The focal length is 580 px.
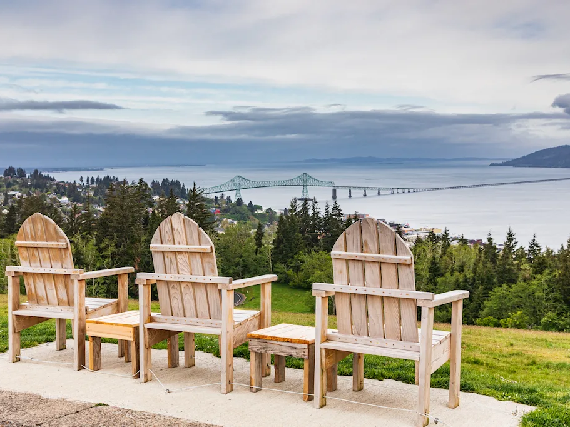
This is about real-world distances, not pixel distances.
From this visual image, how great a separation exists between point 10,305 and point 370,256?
3.98m

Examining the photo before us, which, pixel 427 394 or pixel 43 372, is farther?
pixel 43 372

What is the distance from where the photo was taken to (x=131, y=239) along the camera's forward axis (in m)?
51.2

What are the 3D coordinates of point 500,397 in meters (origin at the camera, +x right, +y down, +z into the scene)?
(1.82, 1.56, 4.94)

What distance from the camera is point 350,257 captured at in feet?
14.9

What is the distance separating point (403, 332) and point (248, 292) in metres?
41.2

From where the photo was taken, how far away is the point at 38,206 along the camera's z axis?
6581 centimetres

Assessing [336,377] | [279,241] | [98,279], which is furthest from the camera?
[279,241]

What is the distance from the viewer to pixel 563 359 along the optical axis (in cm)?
786

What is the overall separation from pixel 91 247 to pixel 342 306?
45431mm

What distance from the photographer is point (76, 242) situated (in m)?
48.9

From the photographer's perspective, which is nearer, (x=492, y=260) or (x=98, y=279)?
(x=98, y=279)

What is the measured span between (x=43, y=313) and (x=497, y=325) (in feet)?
124

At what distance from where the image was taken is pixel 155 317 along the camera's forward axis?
18.2 ft

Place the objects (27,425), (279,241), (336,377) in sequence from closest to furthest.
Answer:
(27,425)
(336,377)
(279,241)

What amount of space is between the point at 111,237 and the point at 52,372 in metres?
47.9

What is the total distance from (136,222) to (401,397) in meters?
50.9

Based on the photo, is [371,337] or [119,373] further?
[119,373]

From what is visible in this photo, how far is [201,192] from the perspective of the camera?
60.2 m

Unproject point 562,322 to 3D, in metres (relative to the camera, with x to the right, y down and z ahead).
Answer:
(17.55, 6.90, 37.02)

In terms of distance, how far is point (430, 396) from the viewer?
16.1 feet

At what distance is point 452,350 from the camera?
15.9ft

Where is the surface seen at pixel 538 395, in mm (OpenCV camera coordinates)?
(2141, 1539, 4935)
